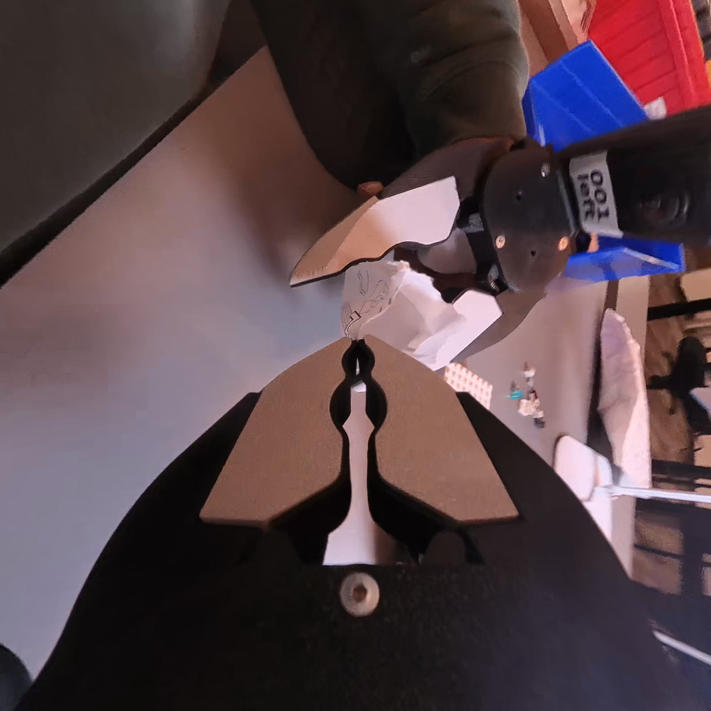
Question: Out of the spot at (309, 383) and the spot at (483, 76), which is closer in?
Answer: spot at (309, 383)

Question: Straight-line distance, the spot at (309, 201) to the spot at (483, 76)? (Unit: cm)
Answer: 13.3

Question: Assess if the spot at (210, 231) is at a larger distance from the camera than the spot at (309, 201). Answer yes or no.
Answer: No

